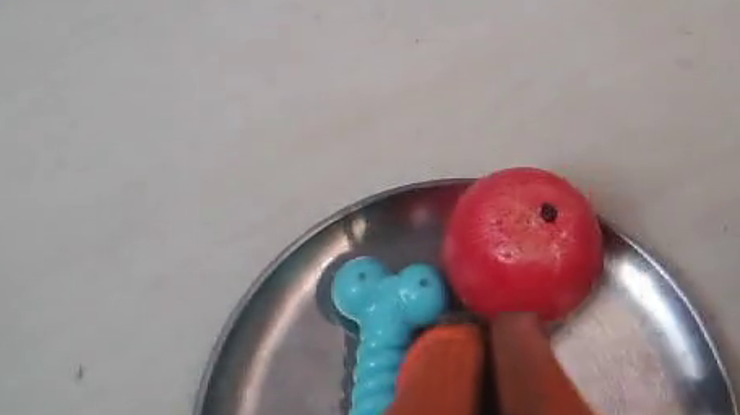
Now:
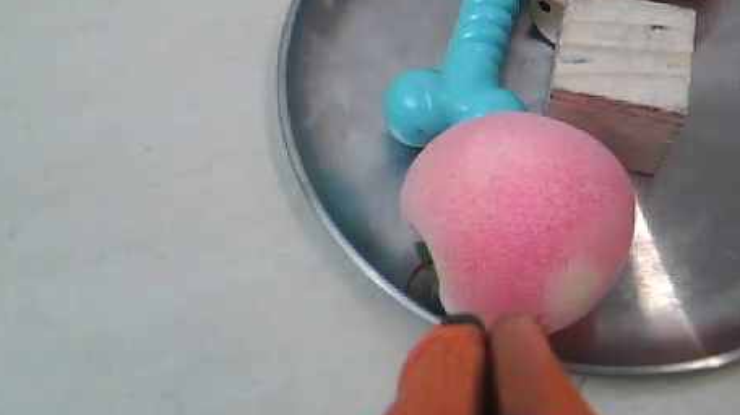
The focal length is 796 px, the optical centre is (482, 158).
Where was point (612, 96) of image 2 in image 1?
out of view
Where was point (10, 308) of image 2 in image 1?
out of view
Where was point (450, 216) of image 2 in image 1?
out of view
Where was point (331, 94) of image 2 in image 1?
out of view
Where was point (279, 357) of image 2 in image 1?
out of view
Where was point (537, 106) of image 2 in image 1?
out of view
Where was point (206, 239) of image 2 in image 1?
out of view
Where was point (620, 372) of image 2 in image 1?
out of view
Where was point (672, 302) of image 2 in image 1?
out of view
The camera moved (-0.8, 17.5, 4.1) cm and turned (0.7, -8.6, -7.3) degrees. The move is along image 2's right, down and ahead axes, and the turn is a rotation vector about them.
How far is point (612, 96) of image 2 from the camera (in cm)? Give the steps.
Same point in image 1: out of view, so can't triangulate
Depth ≈ 29.2 cm
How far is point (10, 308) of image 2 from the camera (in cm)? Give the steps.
Same point in image 1: out of view, so can't triangulate
Depth ≈ 28.7 cm
